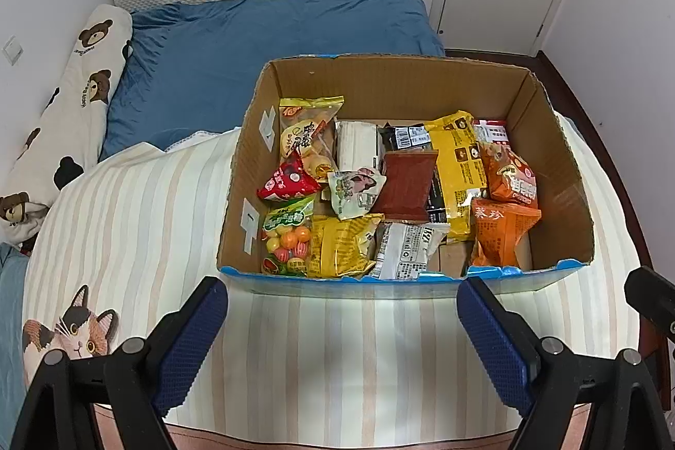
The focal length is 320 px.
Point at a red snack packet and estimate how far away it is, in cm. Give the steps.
Position in the image: (290, 183)
Opposite edges: (263, 198), (305, 170)
Size in the image = √((305 − 263)² + (198 − 170)²) = 50 px
True size ≈ 5.6 cm
Distance from the camera = focal length × true size ÷ size in the image = 320 × 5.6 ÷ 50 = 35.8 cm
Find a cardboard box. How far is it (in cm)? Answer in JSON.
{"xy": [405, 90], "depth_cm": 37.4}
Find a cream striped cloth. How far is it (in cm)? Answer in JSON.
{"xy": [316, 372], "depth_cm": 29.3}
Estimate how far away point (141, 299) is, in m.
0.317
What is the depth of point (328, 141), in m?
0.380
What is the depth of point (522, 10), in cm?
139.4
